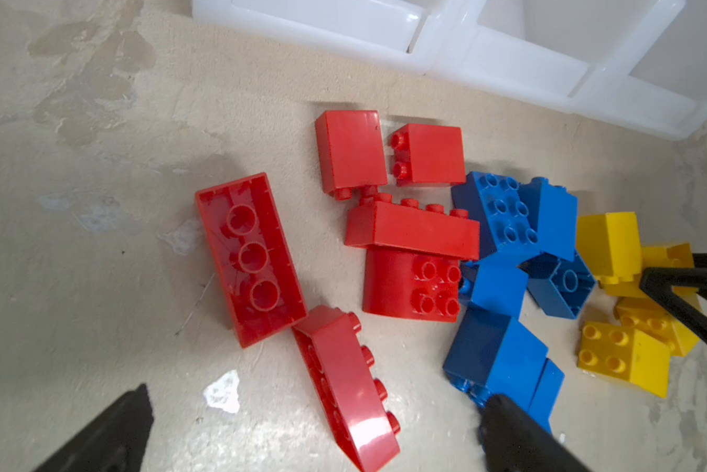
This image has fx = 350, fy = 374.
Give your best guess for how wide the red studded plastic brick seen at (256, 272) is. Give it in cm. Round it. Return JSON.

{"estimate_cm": 3}

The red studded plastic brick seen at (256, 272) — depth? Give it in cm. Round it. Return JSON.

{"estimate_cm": 15}

